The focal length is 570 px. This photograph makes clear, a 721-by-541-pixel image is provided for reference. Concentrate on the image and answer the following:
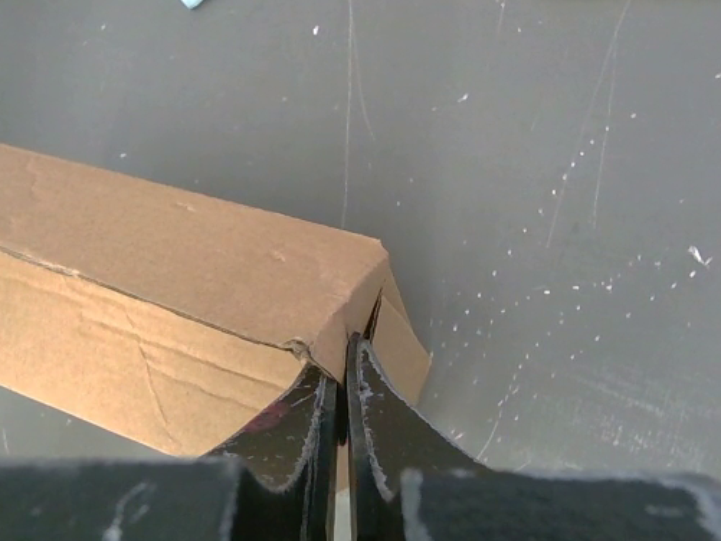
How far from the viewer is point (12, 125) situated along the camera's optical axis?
0.424 metres

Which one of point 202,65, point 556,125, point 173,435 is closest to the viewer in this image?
point 173,435

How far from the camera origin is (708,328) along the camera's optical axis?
0.298 meters

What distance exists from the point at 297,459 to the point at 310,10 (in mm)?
370

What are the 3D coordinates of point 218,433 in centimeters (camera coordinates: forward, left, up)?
(15.7, 4.0, -4.6)

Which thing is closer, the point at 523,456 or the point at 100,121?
the point at 523,456

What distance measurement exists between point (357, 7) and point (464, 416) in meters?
0.271

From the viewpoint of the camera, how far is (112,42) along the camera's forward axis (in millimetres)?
416

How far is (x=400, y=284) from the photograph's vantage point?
0.339m

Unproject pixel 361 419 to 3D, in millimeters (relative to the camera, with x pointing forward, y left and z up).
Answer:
(93, 0, -25)

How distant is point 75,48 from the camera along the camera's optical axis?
42.3 centimetres

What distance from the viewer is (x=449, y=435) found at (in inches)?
12.51

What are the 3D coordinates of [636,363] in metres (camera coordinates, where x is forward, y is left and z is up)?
(0.303, -0.150, -0.050)

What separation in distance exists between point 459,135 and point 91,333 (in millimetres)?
249

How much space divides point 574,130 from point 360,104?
133mm

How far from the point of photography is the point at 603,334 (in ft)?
1.015

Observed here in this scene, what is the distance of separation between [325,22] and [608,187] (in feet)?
0.695

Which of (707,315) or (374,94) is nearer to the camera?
(707,315)

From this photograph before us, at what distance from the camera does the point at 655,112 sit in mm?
323

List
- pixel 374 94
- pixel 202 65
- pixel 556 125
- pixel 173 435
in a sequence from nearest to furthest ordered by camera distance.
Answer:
1. pixel 173 435
2. pixel 556 125
3. pixel 374 94
4. pixel 202 65

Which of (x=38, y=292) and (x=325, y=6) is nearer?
(x=38, y=292)

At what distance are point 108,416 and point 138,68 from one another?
1.042ft

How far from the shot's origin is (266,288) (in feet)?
0.506
